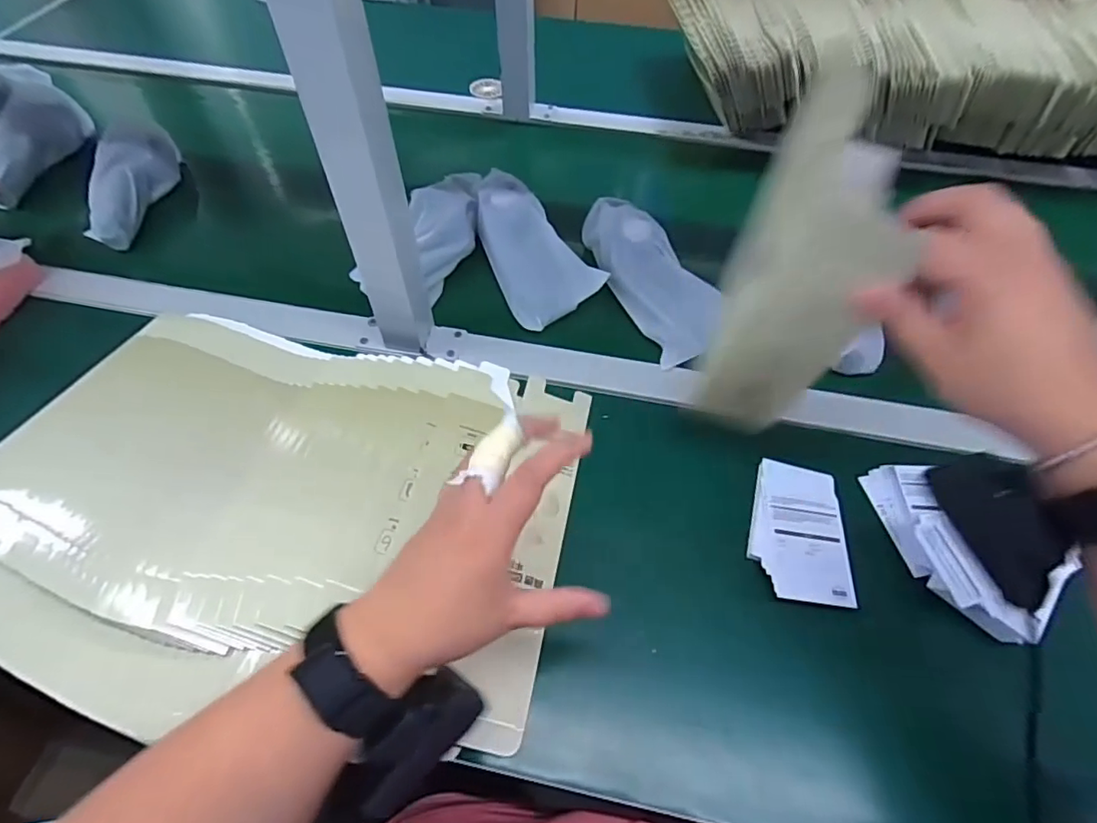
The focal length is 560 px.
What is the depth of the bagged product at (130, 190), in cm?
62.0
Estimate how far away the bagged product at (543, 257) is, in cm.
57.8
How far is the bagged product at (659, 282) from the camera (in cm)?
56.1
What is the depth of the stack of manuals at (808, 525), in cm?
42.2
